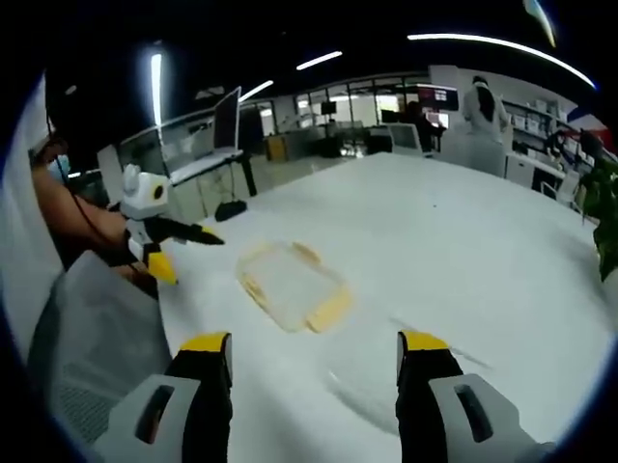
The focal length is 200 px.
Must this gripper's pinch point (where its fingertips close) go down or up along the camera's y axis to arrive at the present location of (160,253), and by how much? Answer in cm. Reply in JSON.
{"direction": "up", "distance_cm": 3.5}

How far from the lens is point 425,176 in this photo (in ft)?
2.187

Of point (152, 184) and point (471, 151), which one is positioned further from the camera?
point (471, 151)

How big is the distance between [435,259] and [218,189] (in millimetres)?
1000

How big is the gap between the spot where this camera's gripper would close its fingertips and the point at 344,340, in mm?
99

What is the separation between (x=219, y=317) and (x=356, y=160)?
3.061 ft

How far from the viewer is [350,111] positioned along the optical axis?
14.302 ft

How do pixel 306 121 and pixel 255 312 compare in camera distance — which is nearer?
pixel 255 312

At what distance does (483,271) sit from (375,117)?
4.959 metres

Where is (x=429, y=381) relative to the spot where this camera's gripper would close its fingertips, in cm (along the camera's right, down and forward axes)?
(3.5, 0.2, -7.2)

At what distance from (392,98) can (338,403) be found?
5070mm

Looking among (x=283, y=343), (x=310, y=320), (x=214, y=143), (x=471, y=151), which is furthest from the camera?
(x=471, y=151)

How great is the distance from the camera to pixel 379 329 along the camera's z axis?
0.209 m

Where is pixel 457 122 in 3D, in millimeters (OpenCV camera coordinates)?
(2214, -1767, 2163)

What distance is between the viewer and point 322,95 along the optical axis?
4.421 m

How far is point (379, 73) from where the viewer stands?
3.379m

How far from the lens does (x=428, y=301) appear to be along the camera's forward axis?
0.226 metres

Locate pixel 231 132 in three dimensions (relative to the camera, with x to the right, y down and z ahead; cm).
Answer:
(-28.9, -37.5, 62.1)

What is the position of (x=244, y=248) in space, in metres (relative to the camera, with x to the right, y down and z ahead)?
(-0.134, 0.022, 0.392)

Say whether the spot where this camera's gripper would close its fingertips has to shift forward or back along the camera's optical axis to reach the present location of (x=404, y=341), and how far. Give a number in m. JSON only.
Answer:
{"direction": "back", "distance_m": 0.039}

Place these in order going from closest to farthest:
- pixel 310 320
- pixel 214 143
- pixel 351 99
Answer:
pixel 310 320 → pixel 214 143 → pixel 351 99

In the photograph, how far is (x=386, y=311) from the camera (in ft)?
0.748

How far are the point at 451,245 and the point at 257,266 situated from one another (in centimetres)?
34.9

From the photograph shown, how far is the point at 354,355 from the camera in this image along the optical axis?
0.611 feet

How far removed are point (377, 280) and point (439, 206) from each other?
1.036 ft

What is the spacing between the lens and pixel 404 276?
0.272 metres

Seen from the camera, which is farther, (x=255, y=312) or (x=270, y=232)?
(x=270, y=232)
